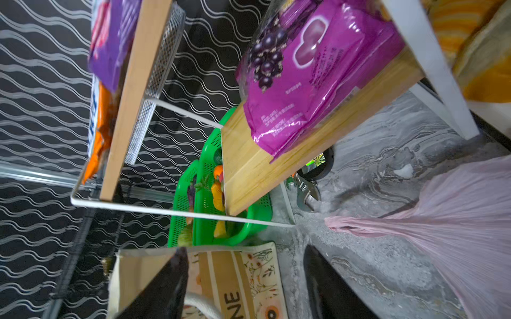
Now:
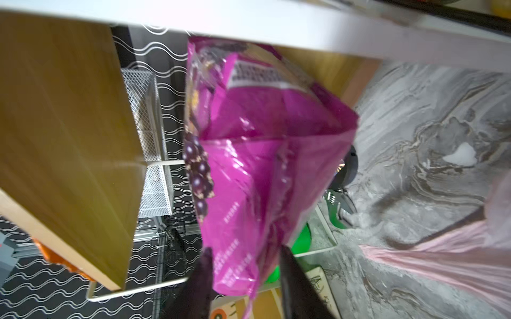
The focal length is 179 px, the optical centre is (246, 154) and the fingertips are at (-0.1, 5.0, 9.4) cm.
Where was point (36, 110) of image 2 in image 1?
out of view
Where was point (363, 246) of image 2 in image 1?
[330, 217]
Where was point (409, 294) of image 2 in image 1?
[344, 260]
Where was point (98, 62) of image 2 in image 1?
out of view
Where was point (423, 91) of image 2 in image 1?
[394, 125]
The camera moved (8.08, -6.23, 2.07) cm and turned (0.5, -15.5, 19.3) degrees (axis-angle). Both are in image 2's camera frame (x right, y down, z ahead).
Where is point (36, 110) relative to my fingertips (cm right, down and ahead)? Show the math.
In image 1: out of view, so can't triangulate
Depth by eye: about 10.8 cm
Right of the camera: about -12.7 cm
Down from the camera: about -2.5 cm
Offset = (right, down, depth) - fingertips = (-12.7, -2.5, 10.8) - (-0.1, 5.0, 9.4) = (-12.6, -7.5, 1.4) cm
Would closing now pinch that exact spot? no
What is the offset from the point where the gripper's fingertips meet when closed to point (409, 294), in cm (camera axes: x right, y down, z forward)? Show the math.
In image 1: (344, 260)
Lens distortion: small
Without the rotation = (344, 260) rotated by (-0.5, 15.5, -19.3) degrees = (462, 232)
Parallax in y = 232 - 294 = -62 px
Pixels from centre = 232 - 154 = 78 px
Depth = (focal length * move down - pixels from centre * move ahead) / parallax = (179 * (-6.23) - 78 * 2.07) / (-62) = (-1115.17 - 161.46) / (-62) = -1276.63 / (-62) = 20.6 cm
Right of the camera: about 18.9 cm
Down from the camera: about 15.1 cm
Offset = (right, down, depth) - fingertips = (18.9, 15.1, 20.6) - (-0.1, 5.0, 9.4) = (19.0, 10.1, 11.2) cm
Would closing now pinch that exact spot? no
